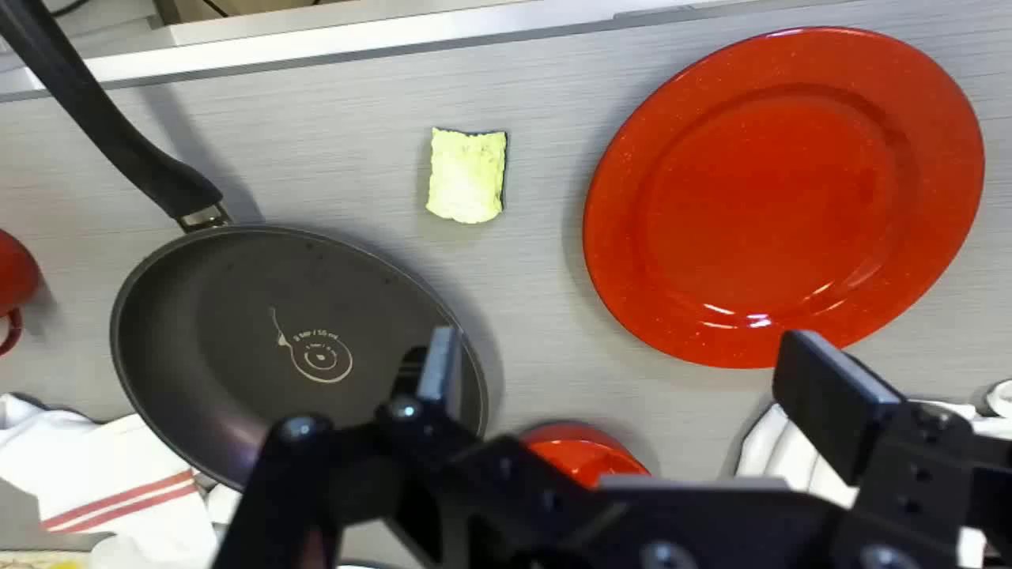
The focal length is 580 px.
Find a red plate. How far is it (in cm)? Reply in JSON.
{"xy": [783, 198], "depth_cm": 41.6}
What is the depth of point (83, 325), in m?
0.55
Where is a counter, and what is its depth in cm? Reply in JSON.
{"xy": [538, 253], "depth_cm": 46.0}
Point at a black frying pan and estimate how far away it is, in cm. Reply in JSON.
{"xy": [238, 341], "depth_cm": 53.7}
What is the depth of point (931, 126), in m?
0.37
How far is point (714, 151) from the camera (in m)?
0.40
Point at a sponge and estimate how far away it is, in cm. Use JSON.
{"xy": [466, 175], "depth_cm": 40.7}
